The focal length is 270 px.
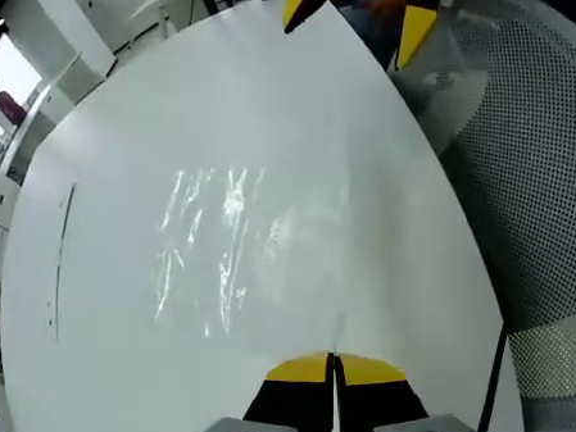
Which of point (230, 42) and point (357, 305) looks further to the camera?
point (230, 42)

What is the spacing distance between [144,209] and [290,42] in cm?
33.4

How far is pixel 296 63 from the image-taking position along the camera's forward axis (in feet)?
1.132

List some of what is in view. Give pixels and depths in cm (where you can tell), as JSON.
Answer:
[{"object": "clear plastic zip bag", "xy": [222, 254]}, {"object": "white desk", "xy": [105, 176], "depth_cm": 38.6}]

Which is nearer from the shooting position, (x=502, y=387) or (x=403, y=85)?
(x=502, y=387)

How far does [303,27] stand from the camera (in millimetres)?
397

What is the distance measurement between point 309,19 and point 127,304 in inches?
20.88

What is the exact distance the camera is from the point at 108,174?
38.4 centimetres

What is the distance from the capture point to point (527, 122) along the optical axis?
14.3 centimetres

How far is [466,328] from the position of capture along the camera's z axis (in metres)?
0.160

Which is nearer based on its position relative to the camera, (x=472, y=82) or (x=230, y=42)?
(x=472, y=82)

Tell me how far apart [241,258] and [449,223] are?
0.185m

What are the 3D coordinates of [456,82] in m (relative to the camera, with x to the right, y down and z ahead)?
(0.161, -0.137, 0.208)

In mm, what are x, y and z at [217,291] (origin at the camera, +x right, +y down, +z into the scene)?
(-66, 68, 236)

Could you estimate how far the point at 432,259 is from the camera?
19.1 centimetres

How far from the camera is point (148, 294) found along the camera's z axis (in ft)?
0.853

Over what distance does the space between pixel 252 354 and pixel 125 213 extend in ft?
0.845

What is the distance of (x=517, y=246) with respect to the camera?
6.84 inches
